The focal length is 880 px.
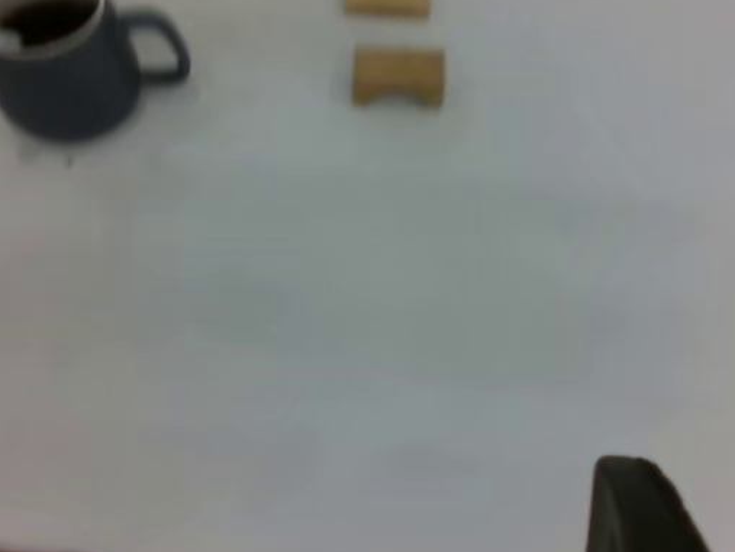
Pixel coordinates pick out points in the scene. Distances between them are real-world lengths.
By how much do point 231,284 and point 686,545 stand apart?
46.3 centimetres

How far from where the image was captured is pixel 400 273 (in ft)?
1.820

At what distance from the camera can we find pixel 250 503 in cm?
48.5

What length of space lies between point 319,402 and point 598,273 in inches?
7.72

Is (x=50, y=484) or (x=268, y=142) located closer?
(x=50, y=484)

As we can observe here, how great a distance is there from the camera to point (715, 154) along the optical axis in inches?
24.01

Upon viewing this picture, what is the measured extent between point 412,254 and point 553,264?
0.090 metres

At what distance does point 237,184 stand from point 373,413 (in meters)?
0.179

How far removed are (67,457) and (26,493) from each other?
0.027m

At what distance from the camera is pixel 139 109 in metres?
0.600

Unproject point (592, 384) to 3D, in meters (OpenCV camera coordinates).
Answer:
(0.134, 0.065, 0.527)

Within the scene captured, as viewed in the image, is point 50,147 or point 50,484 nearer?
point 50,484

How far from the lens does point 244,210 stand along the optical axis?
56.9cm

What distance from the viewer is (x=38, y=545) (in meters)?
0.468

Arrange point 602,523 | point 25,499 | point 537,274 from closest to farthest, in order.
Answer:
1. point 602,523
2. point 25,499
3. point 537,274

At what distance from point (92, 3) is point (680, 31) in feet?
1.366

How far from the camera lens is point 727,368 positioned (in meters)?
0.537

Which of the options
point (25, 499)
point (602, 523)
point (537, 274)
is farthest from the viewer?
point (537, 274)

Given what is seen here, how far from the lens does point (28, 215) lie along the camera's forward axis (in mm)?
559

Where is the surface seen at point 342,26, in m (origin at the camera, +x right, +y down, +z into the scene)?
(-0.018, -0.182, 0.644)

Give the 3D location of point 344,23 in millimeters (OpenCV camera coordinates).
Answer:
(-17, -184, 645)

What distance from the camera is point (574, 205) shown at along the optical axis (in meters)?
0.585

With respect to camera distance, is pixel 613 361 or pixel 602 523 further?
pixel 613 361
